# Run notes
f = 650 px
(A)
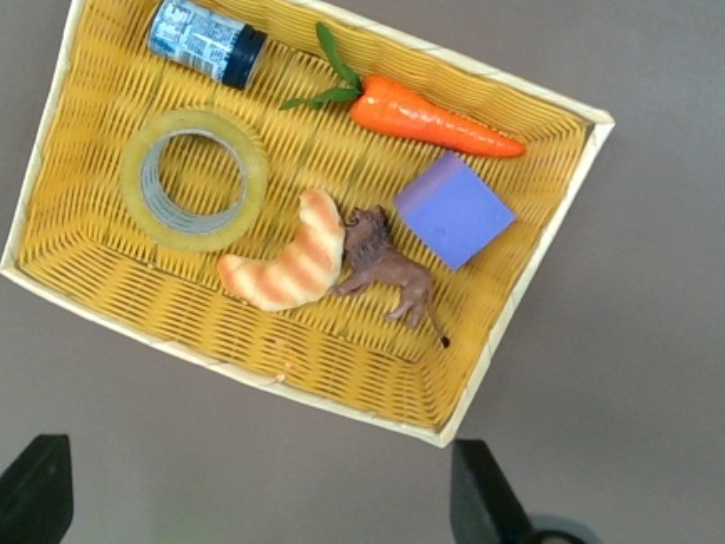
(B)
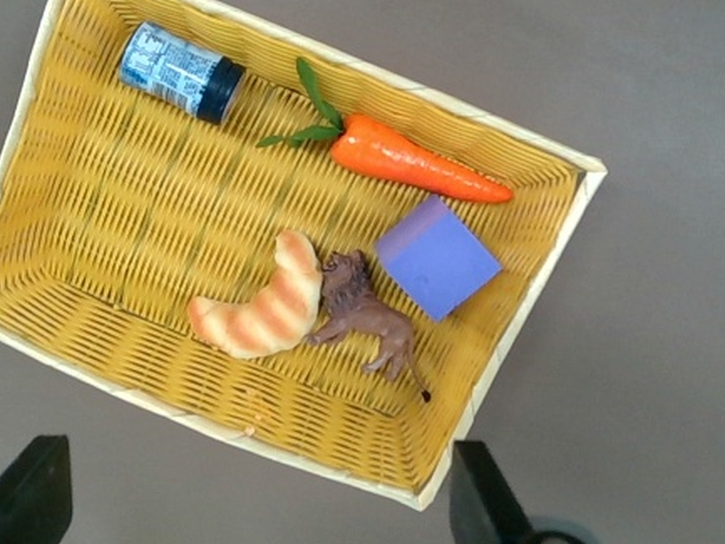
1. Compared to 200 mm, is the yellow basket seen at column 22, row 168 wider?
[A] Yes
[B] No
A
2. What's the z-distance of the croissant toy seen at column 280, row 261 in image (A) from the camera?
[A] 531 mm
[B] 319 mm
A
